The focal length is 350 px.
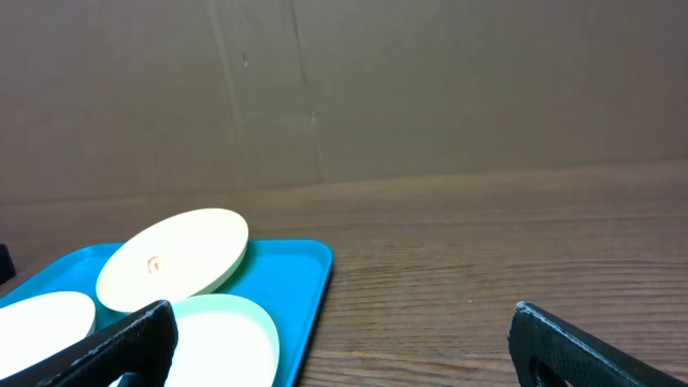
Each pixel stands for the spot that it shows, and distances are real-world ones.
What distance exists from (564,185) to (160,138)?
70.8 centimetres

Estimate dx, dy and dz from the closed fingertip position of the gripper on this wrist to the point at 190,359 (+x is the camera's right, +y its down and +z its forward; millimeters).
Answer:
(-137, 119, 223)

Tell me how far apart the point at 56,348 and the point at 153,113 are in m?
0.439

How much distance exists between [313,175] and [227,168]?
0.173 meters

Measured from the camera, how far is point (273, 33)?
56.0 centimetres

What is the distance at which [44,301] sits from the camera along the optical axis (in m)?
0.401

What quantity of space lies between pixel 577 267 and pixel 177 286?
44.1 cm

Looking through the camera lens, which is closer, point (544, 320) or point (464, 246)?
point (544, 320)

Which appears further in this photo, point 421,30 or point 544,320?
point 421,30

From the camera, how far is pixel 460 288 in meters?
0.355

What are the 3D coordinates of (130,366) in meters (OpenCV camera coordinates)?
(-0.047, 0.038, 0.076)

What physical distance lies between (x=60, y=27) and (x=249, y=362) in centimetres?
69.2

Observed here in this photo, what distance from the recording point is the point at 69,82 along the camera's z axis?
66.3cm

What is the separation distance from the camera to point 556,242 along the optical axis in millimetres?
396

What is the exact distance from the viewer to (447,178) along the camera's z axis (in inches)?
23.19

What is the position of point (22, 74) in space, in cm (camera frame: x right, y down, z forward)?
(-62.3, -23.0, 67.6)

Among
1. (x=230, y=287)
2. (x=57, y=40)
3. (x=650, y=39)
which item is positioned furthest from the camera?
(x=57, y=40)

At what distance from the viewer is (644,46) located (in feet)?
1.561

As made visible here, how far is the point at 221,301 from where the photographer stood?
357 millimetres

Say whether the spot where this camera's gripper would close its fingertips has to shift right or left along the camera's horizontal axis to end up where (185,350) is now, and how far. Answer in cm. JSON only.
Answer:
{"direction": "left", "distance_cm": 14.7}

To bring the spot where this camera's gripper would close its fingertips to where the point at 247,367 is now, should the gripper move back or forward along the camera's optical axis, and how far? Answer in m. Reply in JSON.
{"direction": "forward", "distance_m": 0.205}

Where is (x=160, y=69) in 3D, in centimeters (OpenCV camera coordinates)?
(-32.2, -22.0, 61.9)

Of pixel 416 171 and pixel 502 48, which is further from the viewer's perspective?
pixel 416 171

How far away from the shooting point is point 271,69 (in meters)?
0.585

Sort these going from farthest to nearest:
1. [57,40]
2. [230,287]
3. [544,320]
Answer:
[57,40], [230,287], [544,320]

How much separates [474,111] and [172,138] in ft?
1.813

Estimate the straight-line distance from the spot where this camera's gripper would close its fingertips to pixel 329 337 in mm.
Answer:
250
